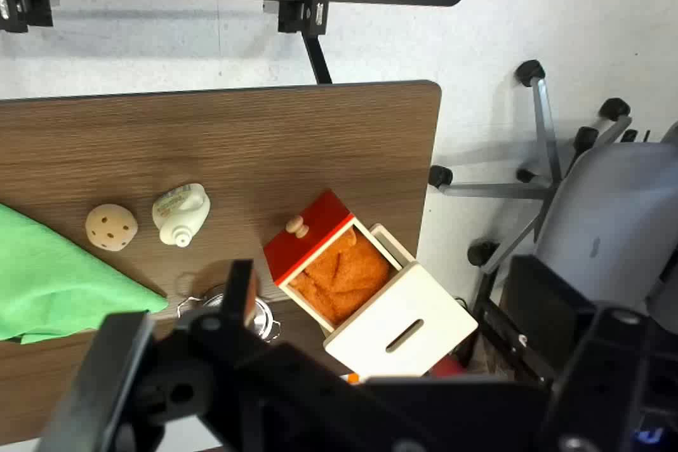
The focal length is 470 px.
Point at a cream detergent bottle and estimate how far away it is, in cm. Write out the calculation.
Pixel: (182, 213)
Edges: (156, 225), (210, 207)
Apparent size = sqrt((210 - 156)^2 + (225 - 207)^2) = 57 px
Real size: about 5.9 cm
Distance = focal length * real size / apparent size = 470 * 5.9 / 57 = 48.6 cm
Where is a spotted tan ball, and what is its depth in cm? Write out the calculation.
Pixel: (112, 228)
Edges: (87, 215), (133, 238)
Apparent size = sqrt((133 - 87)^2 + (238 - 215)^2) = 51 px
Real size: about 5.4 cm
Distance = focal length * real size / apparent size = 470 * 5.4 / 51 = 49.8 cm
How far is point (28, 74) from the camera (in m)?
1.057
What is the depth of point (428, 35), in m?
1.262
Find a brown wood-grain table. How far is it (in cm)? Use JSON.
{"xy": [279, 134], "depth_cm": 52.4}
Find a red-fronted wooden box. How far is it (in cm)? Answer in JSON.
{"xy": [393, 312], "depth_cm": 52.1}
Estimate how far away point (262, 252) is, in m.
0.589
